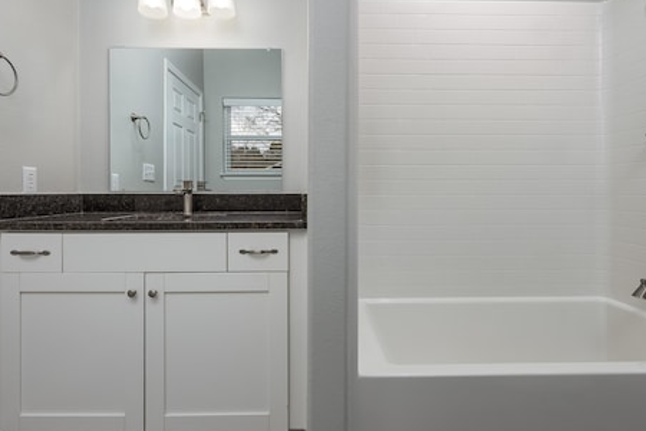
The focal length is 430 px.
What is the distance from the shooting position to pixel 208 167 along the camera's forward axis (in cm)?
220

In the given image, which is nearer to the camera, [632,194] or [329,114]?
[329,114]

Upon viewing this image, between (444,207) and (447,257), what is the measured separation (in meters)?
0.24

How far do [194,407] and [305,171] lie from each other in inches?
46.0

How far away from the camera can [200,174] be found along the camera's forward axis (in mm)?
2191

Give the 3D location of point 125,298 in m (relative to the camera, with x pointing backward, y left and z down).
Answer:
(-1.58, 0.72, 0.30)

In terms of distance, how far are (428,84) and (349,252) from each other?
1162mm

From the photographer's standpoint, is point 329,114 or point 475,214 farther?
point 475,214

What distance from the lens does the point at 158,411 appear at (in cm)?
159

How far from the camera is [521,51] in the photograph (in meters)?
2.00

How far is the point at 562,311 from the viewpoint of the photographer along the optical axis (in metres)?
1.99

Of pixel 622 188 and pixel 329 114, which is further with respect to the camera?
pixel 622 188

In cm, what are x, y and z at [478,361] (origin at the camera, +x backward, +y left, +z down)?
(-196, -70, 65)

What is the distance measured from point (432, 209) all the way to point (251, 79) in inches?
43.2

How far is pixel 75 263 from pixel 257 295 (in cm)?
67

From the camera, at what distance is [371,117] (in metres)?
1.98

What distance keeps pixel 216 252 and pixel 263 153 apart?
75 cm

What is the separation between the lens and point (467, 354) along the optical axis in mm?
1939

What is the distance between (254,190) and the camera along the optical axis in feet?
7.24

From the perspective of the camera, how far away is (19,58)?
5.78ft

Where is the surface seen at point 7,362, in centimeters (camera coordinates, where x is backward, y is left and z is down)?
(-156, 114, 53)
